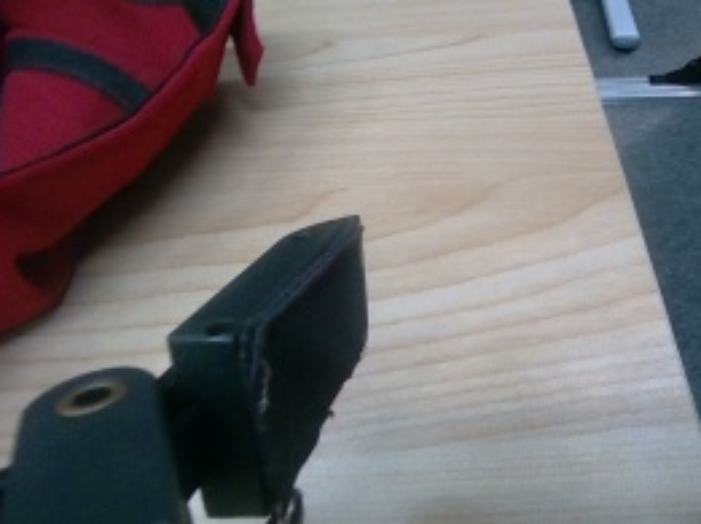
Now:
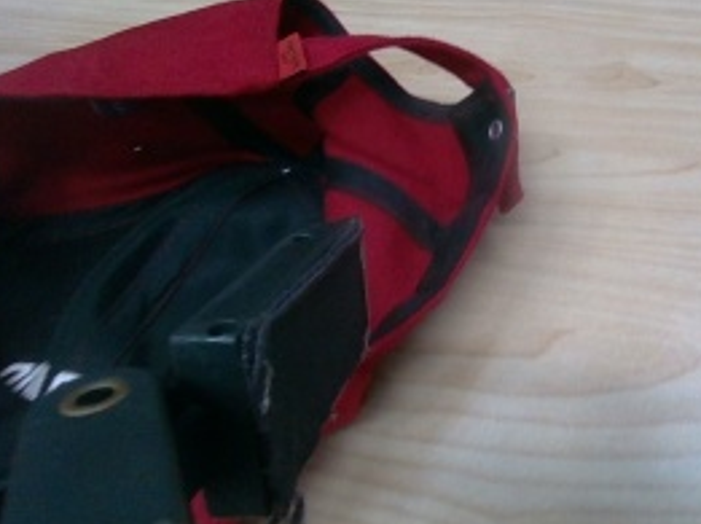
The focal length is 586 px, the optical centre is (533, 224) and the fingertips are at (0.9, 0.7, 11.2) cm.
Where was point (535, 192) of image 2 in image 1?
[303, 78]
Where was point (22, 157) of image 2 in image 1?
out of view
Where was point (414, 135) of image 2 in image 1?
[132, 16]
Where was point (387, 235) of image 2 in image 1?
[87, 106]
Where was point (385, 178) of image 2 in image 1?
[85, 54]
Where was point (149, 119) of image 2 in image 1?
out of view
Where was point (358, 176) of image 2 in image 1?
[47, 52]
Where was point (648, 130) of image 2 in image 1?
[431, 16]
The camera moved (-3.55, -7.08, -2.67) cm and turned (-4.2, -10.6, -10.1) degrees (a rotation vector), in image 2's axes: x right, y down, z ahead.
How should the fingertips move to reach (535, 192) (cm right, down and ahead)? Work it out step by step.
In image 1: (303, 78)
Lens distortion: small
Corrected for the turn = (303, 78) rotated by (4.2, 10.6, 10.1) degrees = (448, 12)
Disparity in y = 12 − 192 = -180 px
Pixels from centre = 12 − 224 = -212 px
Depth = (focal length × move down − pixels from centre × move ahead) ÷ disparity = (586 × (-7.08) − (-212) × (-2.67)) ÷ (-180) = (-4148.88 − 566.04) ÷ (-180) = -4714.92 ÷ (-180) = 26.2 cm
Right of the camera = (x − centre x) × depth ÷ focal length = (535 − 533) × 26.2 ÷ 586 = 0.1 cm
Down from the camera = (y − centre y) × depth ÷ focal length = (192 − 224) × 26.2 ÷ 586 = -1.4 cm
Offset = (right, down, depth) − fingertips = (0.1, -1.4, 26.2) − (0.9, 0.7, 11.2) = (-0.8, -2.1, 15.0) cm
If I closed now, would that point be between the fingertips? no
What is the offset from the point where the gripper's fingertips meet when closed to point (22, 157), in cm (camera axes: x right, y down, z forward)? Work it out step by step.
In image 1: out of view, so can't triangulate
Depth ≈ 23.2 cm
Right of the camera ≈ -20.4 cm
Down from the camera ≈ -2.7 cm
Offset = (right, down, depth) − fingertips = (-20.4, -2.7, 23.2) − (0.9, 0.7, 11.2) = (-21.3, -3.4, 12.0) cm
If I closed now, would that point be between the fingertips? no
